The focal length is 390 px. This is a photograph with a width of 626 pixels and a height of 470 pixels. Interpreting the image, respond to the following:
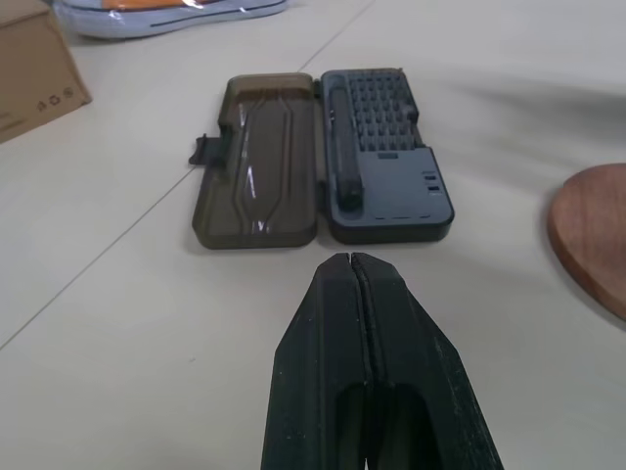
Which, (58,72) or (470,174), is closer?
(470,174)

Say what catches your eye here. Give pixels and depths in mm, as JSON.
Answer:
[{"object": "screwdriver bit case", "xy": [387, 156], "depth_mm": 275}]

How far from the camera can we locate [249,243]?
24.9 centimetres

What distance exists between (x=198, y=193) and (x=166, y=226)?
3.5 centimetres

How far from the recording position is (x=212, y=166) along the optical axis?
29.2cm

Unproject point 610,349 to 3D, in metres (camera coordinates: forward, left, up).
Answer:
(0.195, -0.151, -0.058)

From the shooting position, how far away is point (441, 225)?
23.7cm

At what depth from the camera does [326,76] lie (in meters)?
0.350

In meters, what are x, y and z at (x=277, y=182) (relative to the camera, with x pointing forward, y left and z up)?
(0.278, 0.027, 0.038)

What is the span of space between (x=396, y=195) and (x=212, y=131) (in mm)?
176

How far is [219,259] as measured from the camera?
246mm

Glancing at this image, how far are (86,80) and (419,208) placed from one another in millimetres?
393

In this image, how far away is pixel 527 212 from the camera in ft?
0.840

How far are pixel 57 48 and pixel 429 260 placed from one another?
1.224ft

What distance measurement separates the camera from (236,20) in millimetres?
504

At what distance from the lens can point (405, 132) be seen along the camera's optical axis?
29.3 centimetres

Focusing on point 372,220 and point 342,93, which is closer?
point 372,220

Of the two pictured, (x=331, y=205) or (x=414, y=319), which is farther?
(x=331, y=205)
